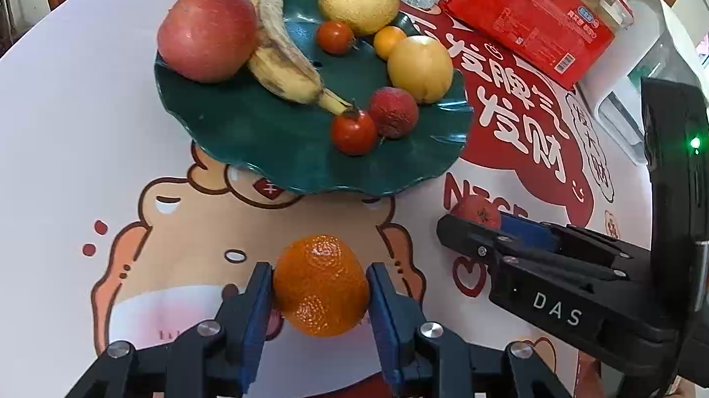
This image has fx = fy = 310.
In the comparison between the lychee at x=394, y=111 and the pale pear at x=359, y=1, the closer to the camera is the lychee.
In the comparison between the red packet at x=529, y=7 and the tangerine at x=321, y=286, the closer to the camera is the tangerine.
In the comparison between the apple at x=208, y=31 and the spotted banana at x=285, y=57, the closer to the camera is the apple.
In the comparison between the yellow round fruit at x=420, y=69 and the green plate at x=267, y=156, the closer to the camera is the green plate.
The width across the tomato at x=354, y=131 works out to 2.8 cm.
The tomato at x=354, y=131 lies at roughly 17.1 cm from the camera.
